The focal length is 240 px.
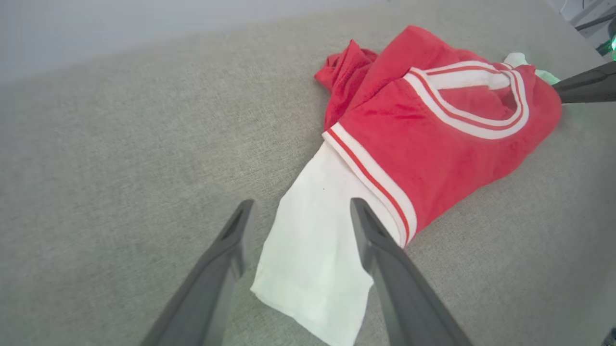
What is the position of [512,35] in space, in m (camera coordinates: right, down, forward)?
(0.341, -0.215, 0.375)

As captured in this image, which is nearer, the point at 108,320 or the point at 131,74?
the point at 108,320

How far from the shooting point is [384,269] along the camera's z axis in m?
0.07

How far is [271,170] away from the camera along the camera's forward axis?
0.646 feet

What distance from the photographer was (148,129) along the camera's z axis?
198 millimetres

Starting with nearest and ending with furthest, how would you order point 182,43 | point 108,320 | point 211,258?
point 211,258, point 108,320, point 182,43

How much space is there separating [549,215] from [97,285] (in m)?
0.40

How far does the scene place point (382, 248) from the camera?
7.8 centimetres

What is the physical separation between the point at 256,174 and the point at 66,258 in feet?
0.46

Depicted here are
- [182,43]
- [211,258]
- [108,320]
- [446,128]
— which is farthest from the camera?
[182,43]

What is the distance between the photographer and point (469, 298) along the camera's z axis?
0.19m

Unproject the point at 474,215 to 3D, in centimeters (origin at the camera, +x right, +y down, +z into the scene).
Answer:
(15.4, 4.6, 21.5)

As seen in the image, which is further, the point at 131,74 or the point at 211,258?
the point at 131,74

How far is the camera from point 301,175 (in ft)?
0.60

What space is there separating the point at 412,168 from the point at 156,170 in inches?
7.66

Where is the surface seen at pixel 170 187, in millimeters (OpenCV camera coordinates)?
(-103, 17, 180)

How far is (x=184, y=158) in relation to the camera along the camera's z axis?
0.626ft

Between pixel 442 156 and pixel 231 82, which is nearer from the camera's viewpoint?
pixel 442 156

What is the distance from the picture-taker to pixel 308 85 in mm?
243

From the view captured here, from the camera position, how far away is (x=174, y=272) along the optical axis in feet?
0.52

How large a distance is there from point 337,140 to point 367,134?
0.95 inches

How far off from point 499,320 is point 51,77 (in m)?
0.46

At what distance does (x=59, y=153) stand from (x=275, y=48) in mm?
217
